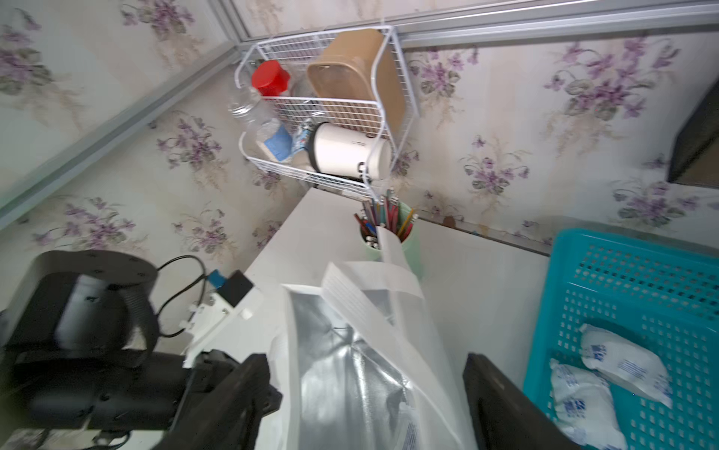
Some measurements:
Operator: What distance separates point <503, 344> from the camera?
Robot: 43.2 cm.
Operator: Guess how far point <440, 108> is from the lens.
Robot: It's about 45.8 cm away.
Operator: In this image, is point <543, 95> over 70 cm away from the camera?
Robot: no
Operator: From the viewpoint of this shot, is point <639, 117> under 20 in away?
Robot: yes
